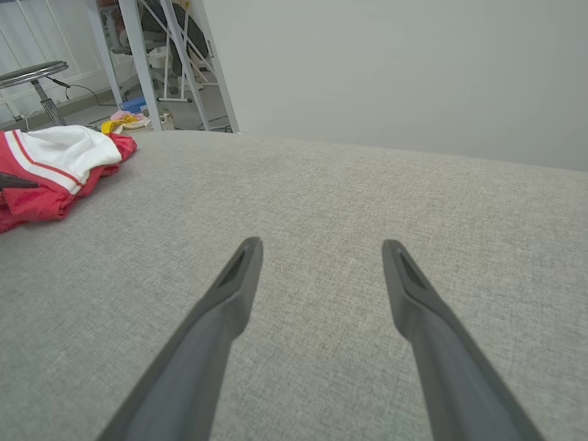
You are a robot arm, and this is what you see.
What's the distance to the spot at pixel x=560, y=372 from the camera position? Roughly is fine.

0.11 m

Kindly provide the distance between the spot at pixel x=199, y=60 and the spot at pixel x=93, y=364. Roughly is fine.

2.75 m

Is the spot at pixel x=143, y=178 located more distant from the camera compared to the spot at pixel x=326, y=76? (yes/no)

No

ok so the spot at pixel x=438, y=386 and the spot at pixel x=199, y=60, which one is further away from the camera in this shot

The spot at pixel x=199, y=60

